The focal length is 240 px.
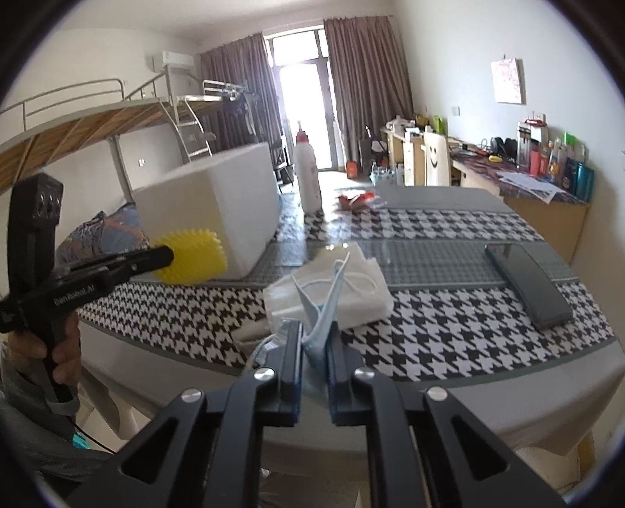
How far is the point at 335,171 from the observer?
3754 millimetres

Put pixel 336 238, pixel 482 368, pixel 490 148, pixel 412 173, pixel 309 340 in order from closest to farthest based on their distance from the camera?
1. pixel 309 340
2. pixel 482 368
3. pixel 336 238
4. pixel 490 148
5. pixel 412 173

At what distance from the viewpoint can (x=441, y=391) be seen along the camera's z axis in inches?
2.50

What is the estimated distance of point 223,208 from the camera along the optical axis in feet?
0.874

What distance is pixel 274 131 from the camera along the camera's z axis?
340.4 centimetres

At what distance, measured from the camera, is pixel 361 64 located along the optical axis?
2626 mm

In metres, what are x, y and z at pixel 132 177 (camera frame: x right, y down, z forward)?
(-2.124, -1.036, 2.080)

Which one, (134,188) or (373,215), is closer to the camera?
(373,215)

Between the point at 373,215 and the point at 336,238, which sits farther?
the point at 373,215

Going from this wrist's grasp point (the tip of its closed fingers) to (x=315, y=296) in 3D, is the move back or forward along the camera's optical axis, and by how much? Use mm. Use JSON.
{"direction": "forward", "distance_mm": 91}

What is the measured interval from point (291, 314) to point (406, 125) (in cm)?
299.8

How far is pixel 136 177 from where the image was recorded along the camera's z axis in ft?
7.051

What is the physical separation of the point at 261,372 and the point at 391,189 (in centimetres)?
56.8

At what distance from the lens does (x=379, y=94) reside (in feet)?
9.444

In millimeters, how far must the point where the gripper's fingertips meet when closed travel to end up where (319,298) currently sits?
90

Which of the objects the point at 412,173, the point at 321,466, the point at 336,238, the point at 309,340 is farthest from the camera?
the point at 412,173

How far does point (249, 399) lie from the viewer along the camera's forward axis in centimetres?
6.5

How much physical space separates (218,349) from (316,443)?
0.462 ft

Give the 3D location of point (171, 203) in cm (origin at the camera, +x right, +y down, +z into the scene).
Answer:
(-18.7, -8.3, 26.8)

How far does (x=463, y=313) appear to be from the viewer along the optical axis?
0.708 feet

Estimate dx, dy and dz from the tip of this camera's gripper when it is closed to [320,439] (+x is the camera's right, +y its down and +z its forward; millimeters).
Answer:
(5, 92, 14)

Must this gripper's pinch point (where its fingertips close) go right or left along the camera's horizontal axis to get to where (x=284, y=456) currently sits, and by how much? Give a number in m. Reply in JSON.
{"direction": "left", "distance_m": 0.022}

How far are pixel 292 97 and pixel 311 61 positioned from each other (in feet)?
2.412

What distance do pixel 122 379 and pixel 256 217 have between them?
0.296 metres

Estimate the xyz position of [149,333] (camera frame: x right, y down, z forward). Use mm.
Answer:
(-217, 89, 255)

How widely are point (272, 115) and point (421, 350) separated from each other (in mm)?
3999

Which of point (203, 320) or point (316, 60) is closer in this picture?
point (203, 320)
